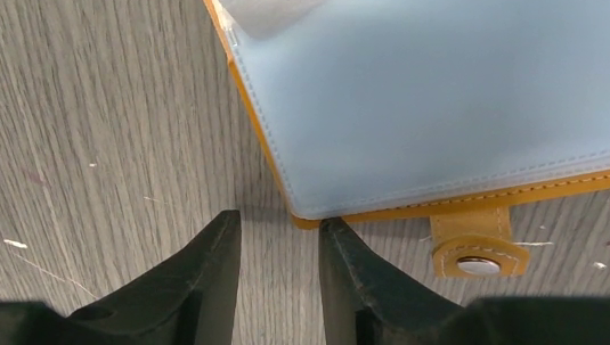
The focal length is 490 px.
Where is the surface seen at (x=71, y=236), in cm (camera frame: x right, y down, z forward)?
(-8.1, 2.2, 16.8)

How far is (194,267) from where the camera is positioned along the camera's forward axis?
0.10 meters

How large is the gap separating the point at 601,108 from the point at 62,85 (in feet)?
0.44

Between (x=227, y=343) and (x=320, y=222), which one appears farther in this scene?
(x=320, y=222)

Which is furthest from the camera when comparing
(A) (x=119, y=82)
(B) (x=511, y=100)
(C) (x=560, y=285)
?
(C) (x=560, y=285)

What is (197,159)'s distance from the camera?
14.4 centimetres

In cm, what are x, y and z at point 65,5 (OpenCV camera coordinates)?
(-6.0, -4.2, 12.0)

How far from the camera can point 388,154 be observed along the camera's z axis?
12.0 centimetres

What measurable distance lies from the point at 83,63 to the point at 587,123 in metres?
0.12

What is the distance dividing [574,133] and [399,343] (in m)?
0.09

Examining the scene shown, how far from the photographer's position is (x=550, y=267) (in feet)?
0.51

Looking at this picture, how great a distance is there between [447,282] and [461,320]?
131 mm

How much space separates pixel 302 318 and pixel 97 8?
0.12 metres

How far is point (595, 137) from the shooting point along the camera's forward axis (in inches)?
4.39

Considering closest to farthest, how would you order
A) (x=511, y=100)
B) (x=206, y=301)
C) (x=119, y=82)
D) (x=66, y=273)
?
(x=206, y=301)
(x=511, y=100)
(x=119, y=82)
(x=66, y=273)

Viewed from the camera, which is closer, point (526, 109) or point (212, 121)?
point (526, 109)

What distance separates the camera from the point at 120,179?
0.495 feet

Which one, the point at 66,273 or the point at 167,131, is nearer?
the point at 167,131

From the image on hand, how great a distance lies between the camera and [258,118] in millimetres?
120

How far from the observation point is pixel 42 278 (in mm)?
183

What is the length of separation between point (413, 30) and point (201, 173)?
0.08 meters

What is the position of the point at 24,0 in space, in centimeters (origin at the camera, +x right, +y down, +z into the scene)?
(-7.1, -4.4, 12.0)

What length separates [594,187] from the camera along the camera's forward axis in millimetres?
128
